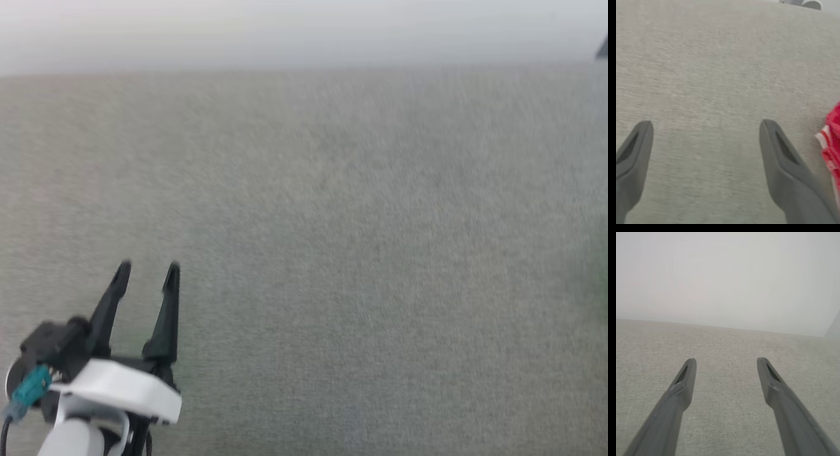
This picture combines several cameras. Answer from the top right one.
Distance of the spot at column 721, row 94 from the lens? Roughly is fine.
0.22 m
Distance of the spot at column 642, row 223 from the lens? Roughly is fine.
0.15 m
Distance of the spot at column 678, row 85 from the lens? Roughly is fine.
0.21 m
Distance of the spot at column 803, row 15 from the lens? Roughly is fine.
0.35 m
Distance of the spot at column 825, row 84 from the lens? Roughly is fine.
0.27 m
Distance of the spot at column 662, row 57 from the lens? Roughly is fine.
0.23 m
